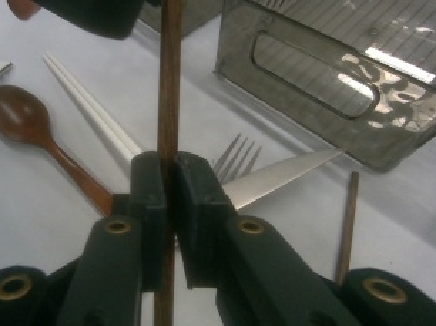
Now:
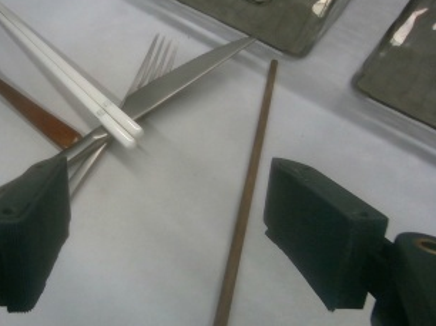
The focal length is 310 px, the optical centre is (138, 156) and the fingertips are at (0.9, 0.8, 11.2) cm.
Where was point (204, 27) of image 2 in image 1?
[279, 125]
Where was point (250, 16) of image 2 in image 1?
[333, 125]
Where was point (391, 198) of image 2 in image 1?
out of view
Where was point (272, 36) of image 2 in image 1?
[356, 148]
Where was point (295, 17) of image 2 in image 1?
[385, 137]
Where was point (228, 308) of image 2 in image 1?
out of view
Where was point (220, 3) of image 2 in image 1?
[300, 107]
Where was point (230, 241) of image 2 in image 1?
out of view
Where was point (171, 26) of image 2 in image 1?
[244, 119]
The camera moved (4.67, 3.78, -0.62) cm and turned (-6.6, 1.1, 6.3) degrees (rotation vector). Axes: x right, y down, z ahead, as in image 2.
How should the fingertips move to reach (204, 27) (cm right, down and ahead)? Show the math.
Same point in image 1: (279, 125)
Lens distortion: small
With the camera's turn undone = (279, 125) rotated by (6.6, -1.1, -6.3) degrees = (269, 74)
Shift in x = 269 - 204 = 65 px
Pixels from centre = 269 - 138 = 131 px
Depth = (focal length · move right - pixels from centre · move ahead) / shift = (310 · 4.67 - 131 · (-0.62)) / 65 = (1447.7 - (-81.22)) / 65 = 1528.92 / 65 = 23.5 cm
Right of the camera = (x - centre x) · depth / focal length = (204 - 138) · 23.5 / 310 = 5.0 cm
Down from the camera = (y - centre y) · depth / focal length = (27 - 156) · 23.5 / 310 = -9.8 cm
From the fingertips = (right, down, depth) - fingertips = (5.0, -9.8, 23.5) - (0.9, 0.8, 11.2) = (4.1, -10.6, 12.3) cm
Would the fingertips close on that exact spot? no
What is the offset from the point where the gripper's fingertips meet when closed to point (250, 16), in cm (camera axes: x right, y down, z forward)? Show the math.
Same point in image 1: (333, 125)
Lens distortion: small
With the camera's turn undone = (333, 125) rotated by (6.6, -1.1, -6.3) degrees = (322, 68)
Shift in x = 322 - 250 = 72 px
Pixels from centre = 322 - 138 = 184 px
Depth = (focal length · move right - pixels from centre · move ahead) / shift = (310 · 4.67 - 184 · (-0.62)) / 72 = (1447.7 - (-114.08)) / 72 = 1561.78 / 72 = 21.7 cm
Right of the camera = (x - centre x) · depth / focal length = (250 - 138) · 21.7 / 310 = 7.8 cm
Down from the camera = (y - centre y) · depth / focal length = (16 - 156) · 21.7 / 310 = -9.8 cm
From the fingertips = (right, down, depth) - fingertips = (7.8, -9.8, 21.7) - (0.9, 0.8, 11.2) = (6.9, -10.6, 10.5) cm
Would the fingertips close on that exact spot? no
